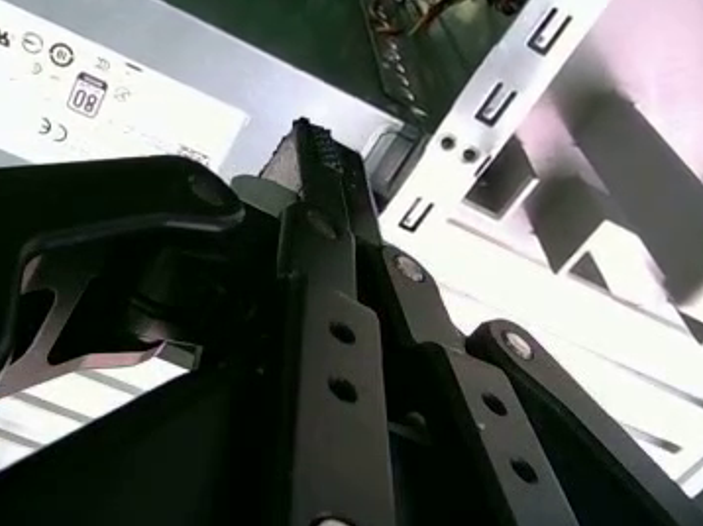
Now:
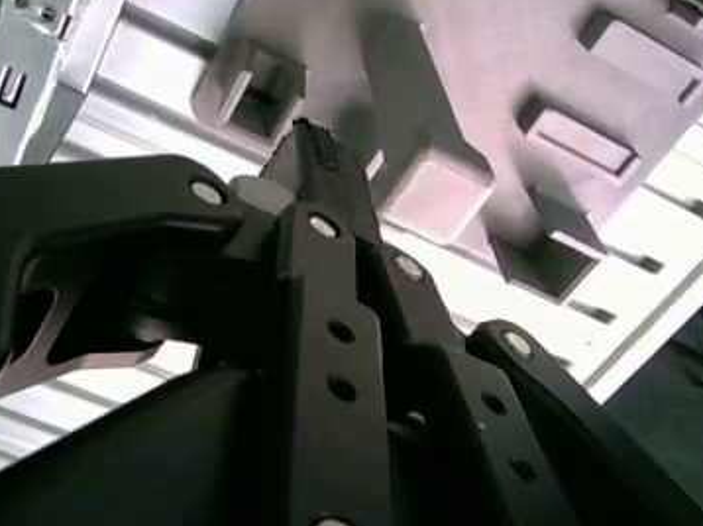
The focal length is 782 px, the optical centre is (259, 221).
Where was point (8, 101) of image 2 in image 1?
[409, 225]
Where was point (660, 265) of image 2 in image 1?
out of view
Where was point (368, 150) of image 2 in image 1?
[578, 220]
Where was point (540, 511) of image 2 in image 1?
on the gripper
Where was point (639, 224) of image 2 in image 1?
out of view
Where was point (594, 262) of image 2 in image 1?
out of view
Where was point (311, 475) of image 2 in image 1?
on the gripper
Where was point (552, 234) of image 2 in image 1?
out of view
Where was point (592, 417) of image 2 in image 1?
on the gripper
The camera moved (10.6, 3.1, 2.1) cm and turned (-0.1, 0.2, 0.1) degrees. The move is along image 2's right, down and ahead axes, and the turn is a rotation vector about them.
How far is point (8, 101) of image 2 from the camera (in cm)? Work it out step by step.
Match in image 1: (409, 225)
Lens distortion: small
Corrected for the turn = (409, 225) rotated by (0.1, -0.2, -0.1) degrees = (406, 223)
Shift in x = 406 - 8 = 398 px
Pixels from centre = 406 - 259 = 147 px
Depth = (focal length × move right - pixels from centre × move ahead) / shift = (782 × 10.6 - 147 × 2.1) / 398 = (8289.2 - 308.7) / 398 = 7980.5 / 398 = 20.1 cm
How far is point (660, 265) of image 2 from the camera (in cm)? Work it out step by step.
Match in image 1: out of view, so can't triangulate
Depth by eye ≈ 42.4 cm
